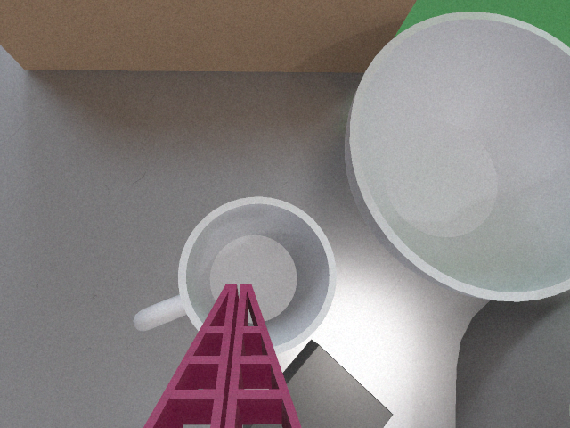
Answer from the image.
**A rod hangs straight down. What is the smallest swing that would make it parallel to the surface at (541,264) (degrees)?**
24

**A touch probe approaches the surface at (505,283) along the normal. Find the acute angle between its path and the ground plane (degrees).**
20

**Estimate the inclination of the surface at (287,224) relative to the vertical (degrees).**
4

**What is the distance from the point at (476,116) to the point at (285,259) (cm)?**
16

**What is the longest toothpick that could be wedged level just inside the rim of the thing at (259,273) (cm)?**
6

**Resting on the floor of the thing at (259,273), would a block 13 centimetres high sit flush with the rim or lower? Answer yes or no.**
no

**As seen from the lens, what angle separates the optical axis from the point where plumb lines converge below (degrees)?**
13

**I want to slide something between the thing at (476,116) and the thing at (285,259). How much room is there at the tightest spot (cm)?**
3

